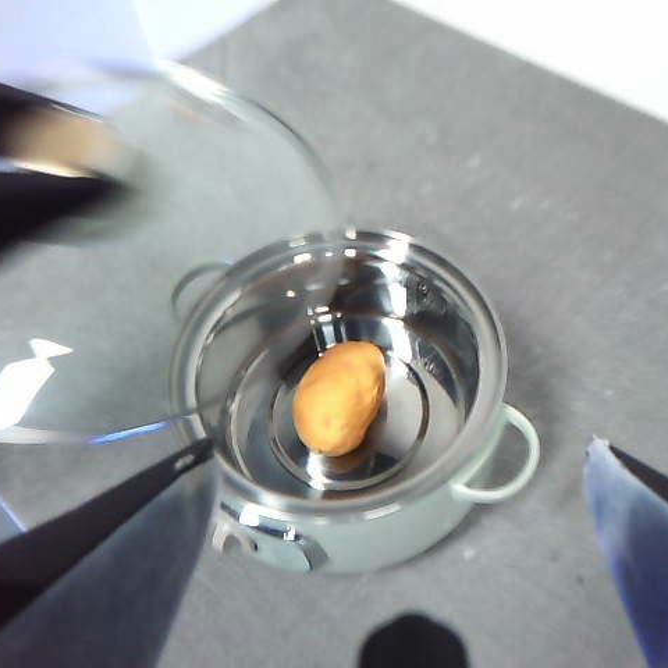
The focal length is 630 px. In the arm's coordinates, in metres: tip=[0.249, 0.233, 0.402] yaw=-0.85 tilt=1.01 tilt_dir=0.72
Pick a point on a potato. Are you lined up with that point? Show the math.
Potato: pixel (338, 398)
Going straight down, the gripper lands: below the image
Error right in the image ≈ -0.041 m
Error up in the image ≈ 0.174 m
Image right, in the arm's axes = (cos(yaw), sin(yaw)) = (cos(-0.85), sin(-0.85)) = (0.660, -0.751)
Image up, in the arm's axes = (-sin(yaw), cos(yaw)) = (0.751, 0.660)
Move = error right * image right + error up * image up = -0.041 * (0.660, -0.751) + 0.174 * (0.751, 0.660) = (0.104, 0.146) m
New position = tip + move = (0.249, 0.233) + (0.104, 0.146) = (0.353, 0.379) m
Distance to move = sqrt(0.104^2 + 0.146^2) = 0.179 m
Lined up (within 0.02 m)? 0.179 >= 0.02, so no
